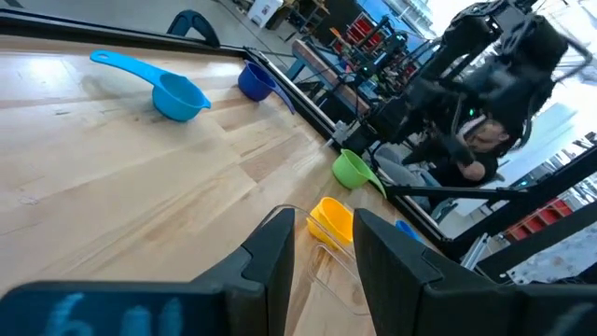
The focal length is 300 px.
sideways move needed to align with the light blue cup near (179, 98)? 172 mm left
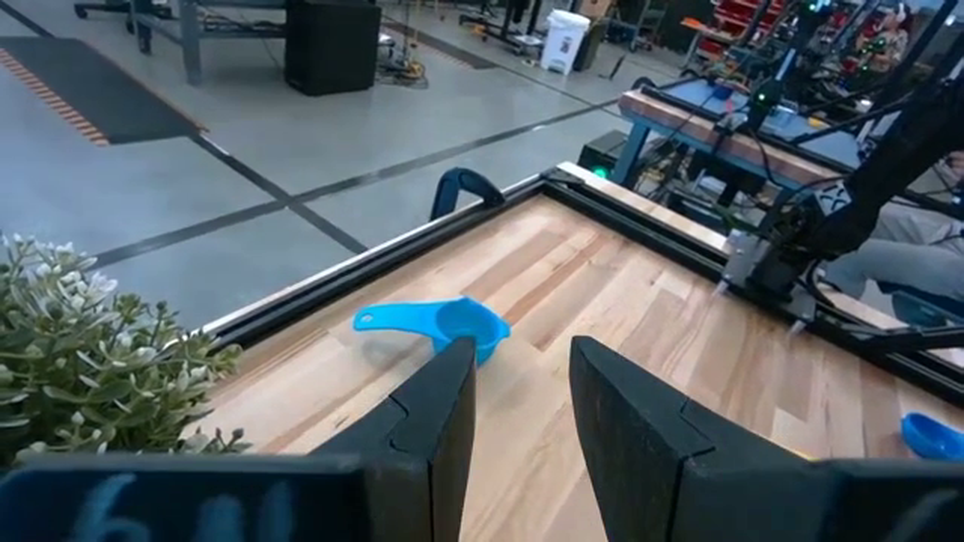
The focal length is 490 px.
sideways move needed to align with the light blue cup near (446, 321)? 47 mm left
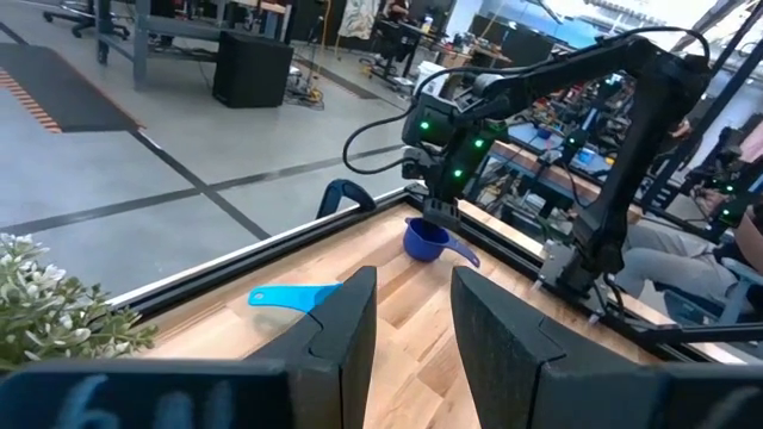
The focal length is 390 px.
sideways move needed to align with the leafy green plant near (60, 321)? 133 mm left
